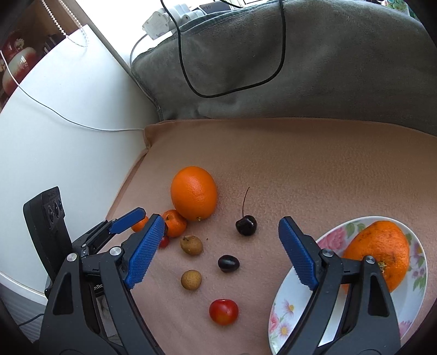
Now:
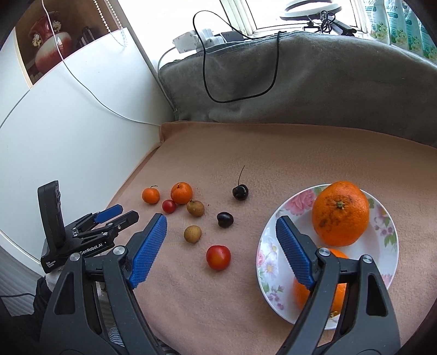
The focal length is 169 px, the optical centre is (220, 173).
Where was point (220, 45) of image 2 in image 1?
[197, 19]
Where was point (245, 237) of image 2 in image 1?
[255, 285]
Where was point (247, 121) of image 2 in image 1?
[247, 117]
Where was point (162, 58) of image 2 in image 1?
[133, 50]
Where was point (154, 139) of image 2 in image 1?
[140, 145]
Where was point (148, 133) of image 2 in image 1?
[130, 141]
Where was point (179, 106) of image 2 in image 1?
[161, 103]
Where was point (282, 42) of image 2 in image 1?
[288, 6]
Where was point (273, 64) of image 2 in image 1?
[278, 37]
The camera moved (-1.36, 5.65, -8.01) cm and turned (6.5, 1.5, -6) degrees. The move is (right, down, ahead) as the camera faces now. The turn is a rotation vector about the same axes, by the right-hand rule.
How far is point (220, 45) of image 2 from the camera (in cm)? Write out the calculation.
In image 1: (197, 19)
Lens distortion: too large to triangulate
Depth by eye ~ 25.7 cm
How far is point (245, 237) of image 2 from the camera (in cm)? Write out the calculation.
In image 1: (255, 285)
Lens distortion: too large to triangulate
Depth by eye ~ 22.1 cm
